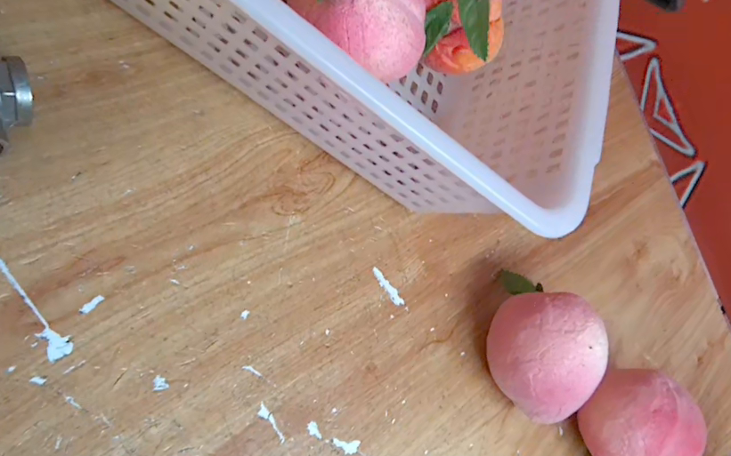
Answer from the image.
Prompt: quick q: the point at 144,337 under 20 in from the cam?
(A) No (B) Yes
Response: B

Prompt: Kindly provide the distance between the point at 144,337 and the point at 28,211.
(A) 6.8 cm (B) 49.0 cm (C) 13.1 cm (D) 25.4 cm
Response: A

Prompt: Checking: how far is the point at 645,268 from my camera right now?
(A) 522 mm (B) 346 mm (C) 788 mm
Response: A

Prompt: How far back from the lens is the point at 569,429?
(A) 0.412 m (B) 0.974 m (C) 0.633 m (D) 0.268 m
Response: A

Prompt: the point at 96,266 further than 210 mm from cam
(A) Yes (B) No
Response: A

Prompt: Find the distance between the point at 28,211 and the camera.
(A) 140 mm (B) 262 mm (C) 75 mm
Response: B

